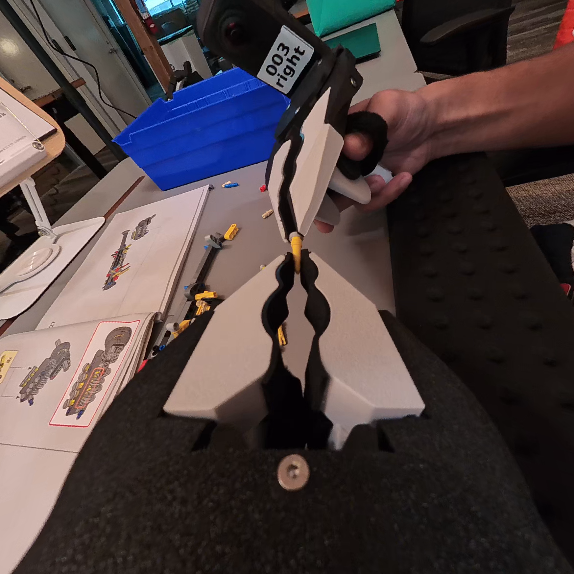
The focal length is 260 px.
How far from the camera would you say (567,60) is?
22.3 cm

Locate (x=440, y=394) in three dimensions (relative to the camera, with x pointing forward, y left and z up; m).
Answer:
(0.066, -0.040, -0.028)

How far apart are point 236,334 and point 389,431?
5.1 centimetres

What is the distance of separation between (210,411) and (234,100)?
43.2cm

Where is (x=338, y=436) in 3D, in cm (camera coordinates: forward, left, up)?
(15.8, -3.2, -9.1)

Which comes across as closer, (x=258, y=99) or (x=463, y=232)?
(x=463, y=232)

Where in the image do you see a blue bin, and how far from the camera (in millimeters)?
(204, 133), 418 millimeters

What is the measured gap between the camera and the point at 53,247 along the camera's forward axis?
490mm

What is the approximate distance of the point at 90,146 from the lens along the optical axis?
399.6cm

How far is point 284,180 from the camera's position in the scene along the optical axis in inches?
6.72

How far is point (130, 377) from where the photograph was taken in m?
0.23

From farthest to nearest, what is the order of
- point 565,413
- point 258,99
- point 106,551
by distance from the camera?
point 258,99, point 565,413, point 106,551

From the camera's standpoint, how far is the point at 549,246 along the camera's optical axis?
10.25 inches

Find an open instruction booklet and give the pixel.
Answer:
(129, 263)

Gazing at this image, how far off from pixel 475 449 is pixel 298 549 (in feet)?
0.14

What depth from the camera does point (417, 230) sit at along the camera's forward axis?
22.2 cm

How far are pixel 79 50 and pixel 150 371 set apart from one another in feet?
19.80

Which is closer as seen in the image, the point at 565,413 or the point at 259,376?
the point at 259,376

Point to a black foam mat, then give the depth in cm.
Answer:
(478, 280), 17.5 cm

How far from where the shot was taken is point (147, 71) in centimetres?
511.0
